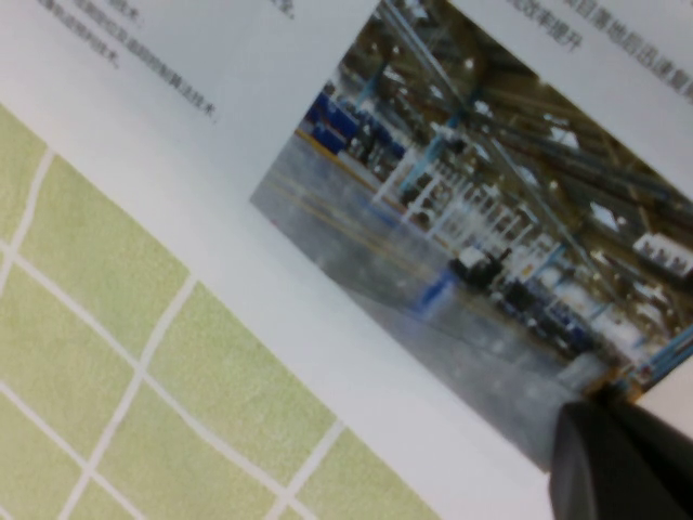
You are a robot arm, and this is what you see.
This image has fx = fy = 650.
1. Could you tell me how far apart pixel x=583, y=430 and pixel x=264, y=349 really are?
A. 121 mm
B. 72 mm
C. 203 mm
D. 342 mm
B
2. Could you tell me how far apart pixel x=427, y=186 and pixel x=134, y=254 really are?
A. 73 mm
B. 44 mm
A
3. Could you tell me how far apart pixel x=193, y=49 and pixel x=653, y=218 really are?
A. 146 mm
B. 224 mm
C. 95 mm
C
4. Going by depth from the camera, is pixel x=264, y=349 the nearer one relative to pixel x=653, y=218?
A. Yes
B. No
B
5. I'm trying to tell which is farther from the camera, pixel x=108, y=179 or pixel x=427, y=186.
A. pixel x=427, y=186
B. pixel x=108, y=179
B
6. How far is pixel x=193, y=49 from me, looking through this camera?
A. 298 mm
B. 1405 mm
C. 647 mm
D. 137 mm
D
